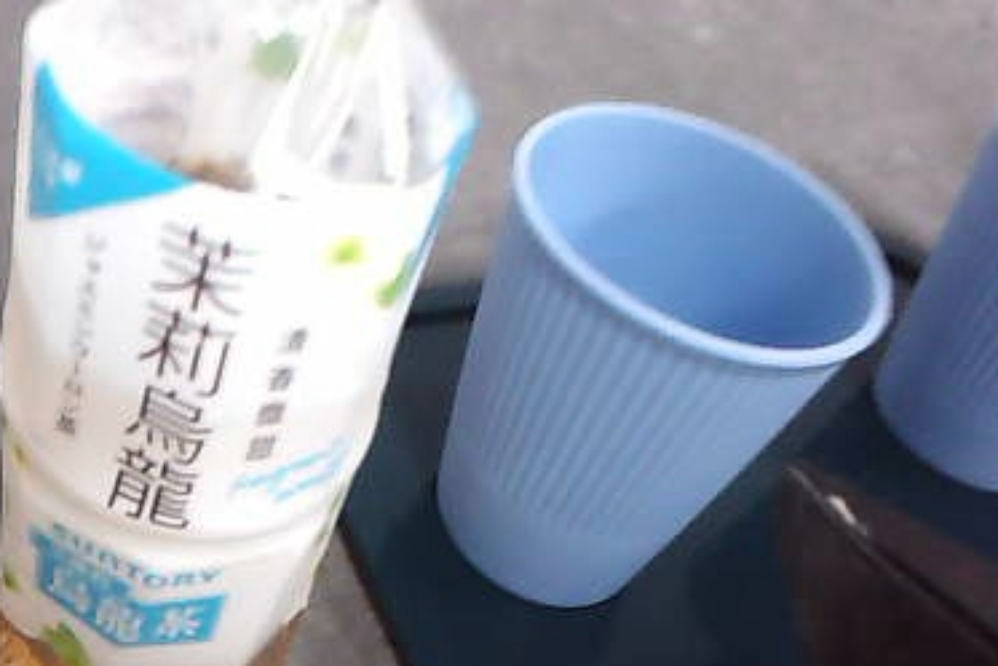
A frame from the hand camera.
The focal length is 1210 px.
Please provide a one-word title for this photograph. Drinkware
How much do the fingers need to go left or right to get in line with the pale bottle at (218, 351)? left: 1.6 centimeters
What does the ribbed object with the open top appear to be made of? It appears to be made of plastic.
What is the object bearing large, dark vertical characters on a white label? It is a bottle of tea.
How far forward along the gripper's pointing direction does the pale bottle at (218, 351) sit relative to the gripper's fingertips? 4.2 centimeters
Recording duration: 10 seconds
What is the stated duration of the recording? 10 seconds
